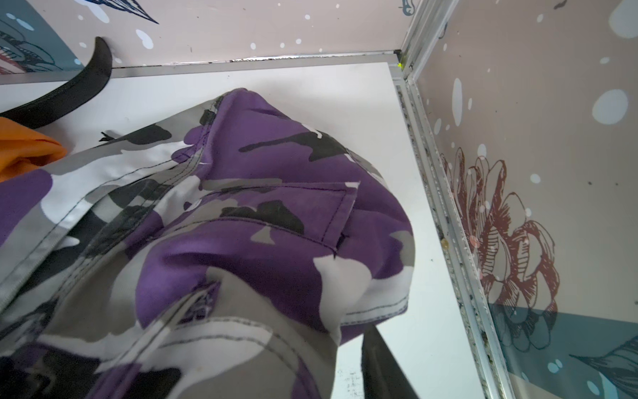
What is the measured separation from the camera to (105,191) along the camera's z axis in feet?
0.678

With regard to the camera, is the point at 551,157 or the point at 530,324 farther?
the point at 530,324

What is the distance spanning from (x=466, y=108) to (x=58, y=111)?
0.589 meters

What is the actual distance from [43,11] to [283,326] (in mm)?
521

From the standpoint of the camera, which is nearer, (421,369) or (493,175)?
(421,369)

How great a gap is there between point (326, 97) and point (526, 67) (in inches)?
10.19

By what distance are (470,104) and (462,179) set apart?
10.6 centimetres

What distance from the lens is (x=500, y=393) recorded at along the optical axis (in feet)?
1.052

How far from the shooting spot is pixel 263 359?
7.6 centimetres

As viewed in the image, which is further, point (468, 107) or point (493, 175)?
point (468, 107)

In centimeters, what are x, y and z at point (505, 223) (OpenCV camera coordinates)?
(23.9, 2.8, 30.5)

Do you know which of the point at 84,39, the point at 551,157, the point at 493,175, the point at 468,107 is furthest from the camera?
the point at 84,39

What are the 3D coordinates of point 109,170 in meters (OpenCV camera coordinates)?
(-0.187, -0.024, 0.217)

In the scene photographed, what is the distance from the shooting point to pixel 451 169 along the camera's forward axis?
15.95 inches

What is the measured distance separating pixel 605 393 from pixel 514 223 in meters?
0.159

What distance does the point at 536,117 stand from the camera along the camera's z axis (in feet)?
0.807

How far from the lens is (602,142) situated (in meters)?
0.193

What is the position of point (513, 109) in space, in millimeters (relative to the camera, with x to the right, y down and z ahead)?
(224, -97, 273)

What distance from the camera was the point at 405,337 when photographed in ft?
0.983

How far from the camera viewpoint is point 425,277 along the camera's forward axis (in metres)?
0.324

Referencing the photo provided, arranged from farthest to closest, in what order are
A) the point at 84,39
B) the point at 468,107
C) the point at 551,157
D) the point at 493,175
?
the point at 84,39 > the point at 468,107 > the point at 493,175 > the point at 551,157

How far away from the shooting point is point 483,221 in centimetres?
34.5

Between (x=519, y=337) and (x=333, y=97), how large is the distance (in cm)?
41.4
